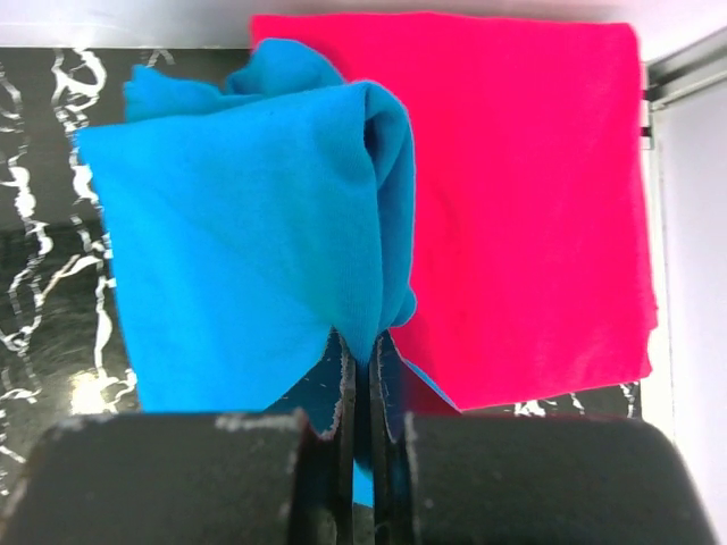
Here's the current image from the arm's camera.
### What depth does the camera see the surface at (x=374, y=179) at?
a. 2.7 inches
b. 5.3 inches
c. 1.4 inches
b

### In three-dimensional space, how far apart are the pink shirt at (x=523, y=204) and the blue shirt at (x=228, y=251)?
a. 3.0 inches
b. 1.4 inches
c. 6.4 inches
c

### What's the spatial distance between the surface at (x=16, y=277) and the surface at (x=194, y=208)?
a. 6.7 inches
b. 3.4 inches
c. 4.8 inches
d. 2.4 inches
a

### How far would I have to move to get from the surface at (x=384, y=39) to the surface at (x=374, y=179) in a straight line?
a. 23.5 inches
b. 4.9 inches
c. 51.4 inches
d. 10.8 inches
b

